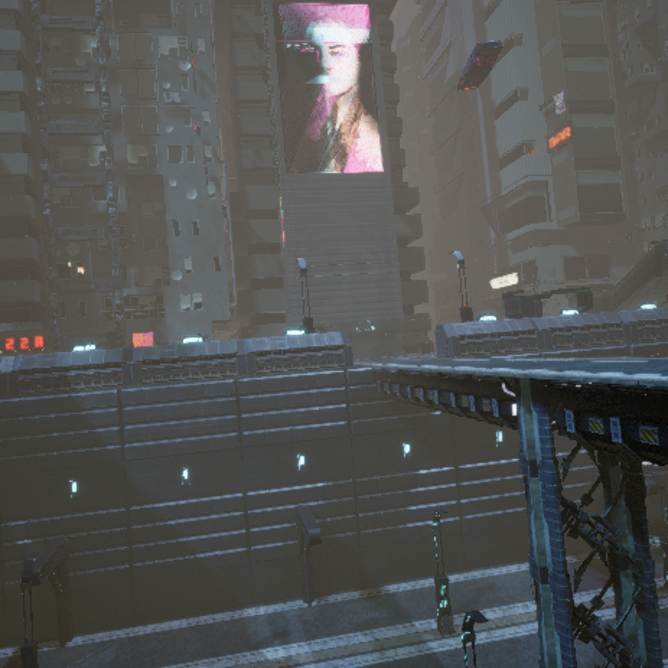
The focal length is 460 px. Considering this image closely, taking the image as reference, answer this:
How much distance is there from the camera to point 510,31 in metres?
52.8

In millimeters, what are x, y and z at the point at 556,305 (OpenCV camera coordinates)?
(23415, -3102, 51917)

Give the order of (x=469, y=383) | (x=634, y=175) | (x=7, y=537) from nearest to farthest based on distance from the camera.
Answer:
1. (x=469, y=383)
2. (x=7, y=537)
3. (x=634, y=175)

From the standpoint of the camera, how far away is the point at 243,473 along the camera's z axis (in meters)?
24.4

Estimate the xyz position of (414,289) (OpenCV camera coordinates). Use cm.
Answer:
(702, -402, 4224)

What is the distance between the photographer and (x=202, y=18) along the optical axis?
3723 centimetres

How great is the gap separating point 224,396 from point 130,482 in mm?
6447

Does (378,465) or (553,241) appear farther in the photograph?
(553,241)

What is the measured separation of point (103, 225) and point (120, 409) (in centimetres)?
1666

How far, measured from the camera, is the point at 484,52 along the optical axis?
105 feet

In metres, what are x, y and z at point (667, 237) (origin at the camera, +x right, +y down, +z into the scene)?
(39.92, -11.73, 60.14)

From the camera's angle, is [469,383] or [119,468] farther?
[119,468]

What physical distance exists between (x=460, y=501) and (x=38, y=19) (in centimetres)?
4396

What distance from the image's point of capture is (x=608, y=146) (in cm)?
5154

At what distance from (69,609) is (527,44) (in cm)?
6468

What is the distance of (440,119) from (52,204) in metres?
56.6

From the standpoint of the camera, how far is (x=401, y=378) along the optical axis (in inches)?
863

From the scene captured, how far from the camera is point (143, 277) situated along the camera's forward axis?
39.3 metres

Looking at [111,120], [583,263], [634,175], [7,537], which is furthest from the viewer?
[634,175]

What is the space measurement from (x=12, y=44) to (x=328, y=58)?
33037 millimetres

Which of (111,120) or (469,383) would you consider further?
(111,120)

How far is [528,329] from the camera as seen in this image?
95.7 feet

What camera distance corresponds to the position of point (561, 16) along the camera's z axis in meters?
51.0
